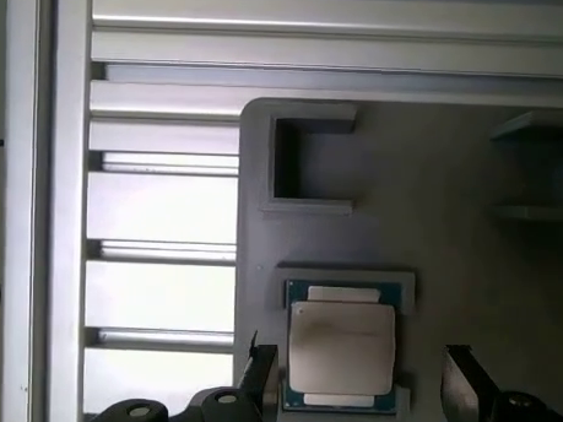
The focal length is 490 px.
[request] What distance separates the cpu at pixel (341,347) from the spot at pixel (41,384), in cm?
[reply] around 14.0 cm
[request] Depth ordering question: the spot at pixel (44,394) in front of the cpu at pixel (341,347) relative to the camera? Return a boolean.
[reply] false
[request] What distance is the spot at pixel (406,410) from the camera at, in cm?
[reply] around 19.6 cm
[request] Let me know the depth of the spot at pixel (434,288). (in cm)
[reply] around 20.3 cm
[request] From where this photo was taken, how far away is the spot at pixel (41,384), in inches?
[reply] around 9.0 in
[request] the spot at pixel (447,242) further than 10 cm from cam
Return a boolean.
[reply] true
